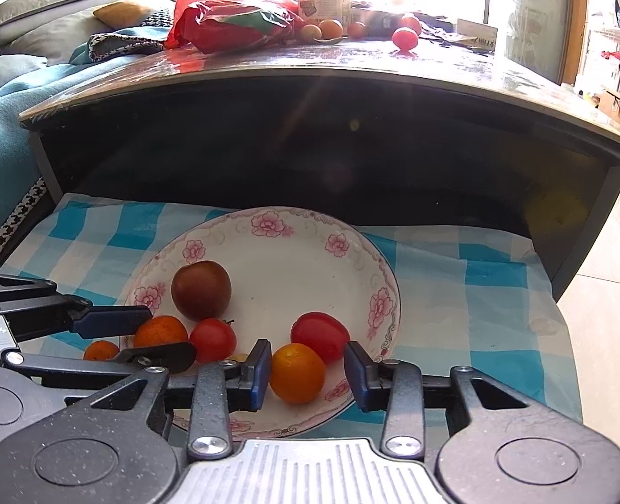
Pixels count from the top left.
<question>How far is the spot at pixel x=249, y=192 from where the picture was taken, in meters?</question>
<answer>0.291 meters</answer>
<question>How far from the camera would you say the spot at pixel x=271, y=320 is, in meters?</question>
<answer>0.220 meters</answer>
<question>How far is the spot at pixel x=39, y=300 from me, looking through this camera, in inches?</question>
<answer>4.8 inches</answer>
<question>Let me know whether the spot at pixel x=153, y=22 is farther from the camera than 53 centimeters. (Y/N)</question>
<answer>Y</answer>
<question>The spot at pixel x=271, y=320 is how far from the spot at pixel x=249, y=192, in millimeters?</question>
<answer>125 millimeters</answer>
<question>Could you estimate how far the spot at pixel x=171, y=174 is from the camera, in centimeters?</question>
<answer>29.3 centimeters</answer>
